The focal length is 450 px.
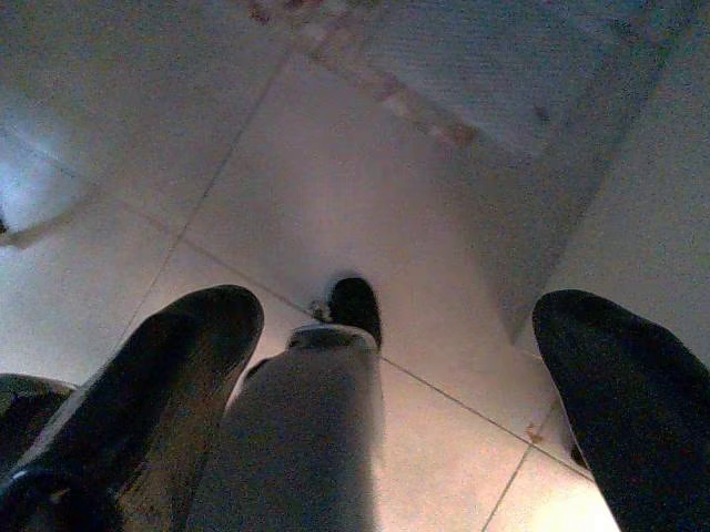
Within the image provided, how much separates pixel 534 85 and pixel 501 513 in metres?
0.579

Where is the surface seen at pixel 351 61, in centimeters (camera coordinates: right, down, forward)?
(-0.6, -26.9, 60.4)

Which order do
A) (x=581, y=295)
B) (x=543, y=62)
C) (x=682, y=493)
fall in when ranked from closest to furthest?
(x=682, y=493), (x=581, y=295), (x=543, y=62)

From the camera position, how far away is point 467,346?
60.6 cm

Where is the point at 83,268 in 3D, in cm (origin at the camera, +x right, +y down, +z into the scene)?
(-37.9, 1.1, 62.4)

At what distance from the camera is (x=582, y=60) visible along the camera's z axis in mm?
593

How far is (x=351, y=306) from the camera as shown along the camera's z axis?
0.593 meters

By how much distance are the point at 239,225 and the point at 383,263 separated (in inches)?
7.95

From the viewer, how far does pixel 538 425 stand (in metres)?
0.603

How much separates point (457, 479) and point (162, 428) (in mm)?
638

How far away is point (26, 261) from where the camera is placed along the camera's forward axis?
0.631 meters

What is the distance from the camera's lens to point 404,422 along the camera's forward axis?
61.5 cm

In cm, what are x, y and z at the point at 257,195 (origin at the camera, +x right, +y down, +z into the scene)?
(-13.2, -8.9, 60.8)

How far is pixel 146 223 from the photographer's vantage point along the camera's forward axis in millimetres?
616

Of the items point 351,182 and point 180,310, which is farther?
point 351,182

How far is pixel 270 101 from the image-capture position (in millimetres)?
608

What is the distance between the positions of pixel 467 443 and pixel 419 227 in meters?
0.301

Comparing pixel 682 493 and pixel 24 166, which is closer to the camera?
pixel 682 493

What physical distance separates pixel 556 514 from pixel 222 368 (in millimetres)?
683

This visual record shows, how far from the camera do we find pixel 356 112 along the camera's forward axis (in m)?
0.604

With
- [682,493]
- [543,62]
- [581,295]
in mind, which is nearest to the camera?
[682,493]

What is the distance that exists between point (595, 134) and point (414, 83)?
0.248 metres

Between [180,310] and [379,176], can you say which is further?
[379,176]
